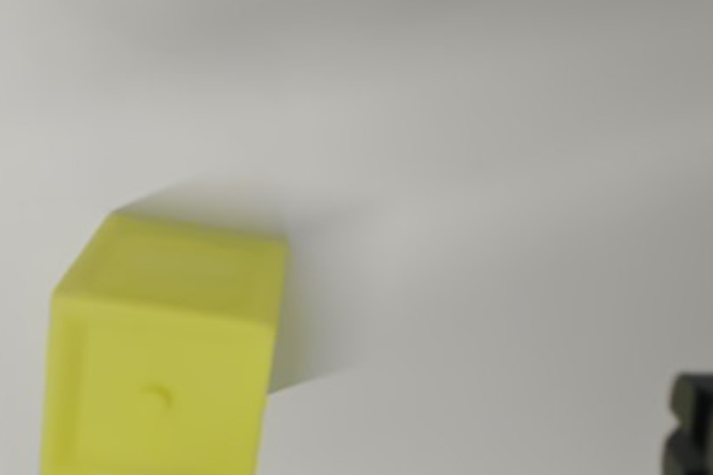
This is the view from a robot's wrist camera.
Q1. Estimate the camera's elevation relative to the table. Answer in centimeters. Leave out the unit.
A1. 24.1

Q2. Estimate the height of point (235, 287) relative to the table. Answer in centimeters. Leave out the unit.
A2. 3.5

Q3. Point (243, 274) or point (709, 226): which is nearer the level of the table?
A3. point (709, 226)

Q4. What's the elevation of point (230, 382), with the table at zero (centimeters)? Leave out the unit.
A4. 5.3

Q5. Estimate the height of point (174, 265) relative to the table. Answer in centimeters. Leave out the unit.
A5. 2.8

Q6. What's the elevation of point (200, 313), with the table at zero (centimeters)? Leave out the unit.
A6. 5.1

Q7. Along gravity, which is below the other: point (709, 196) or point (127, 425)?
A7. point (709, 196)

